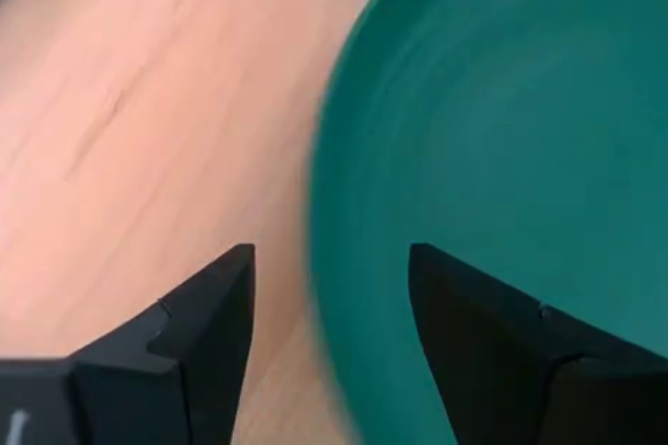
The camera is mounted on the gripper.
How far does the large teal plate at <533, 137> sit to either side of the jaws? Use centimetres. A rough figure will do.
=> Something like 8 centimetres to the right.
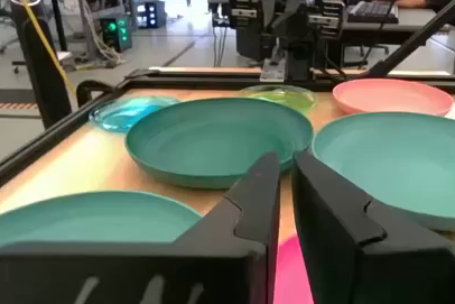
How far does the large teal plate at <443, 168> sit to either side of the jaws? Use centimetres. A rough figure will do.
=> Something like 23 centimetres to the right.
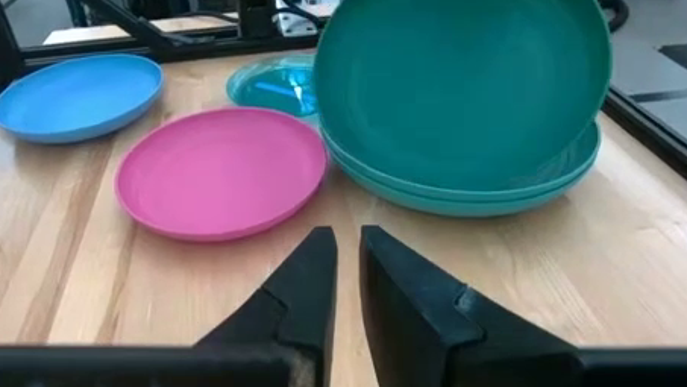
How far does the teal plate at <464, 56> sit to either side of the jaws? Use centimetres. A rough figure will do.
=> Something like 14 centimetres to the right.
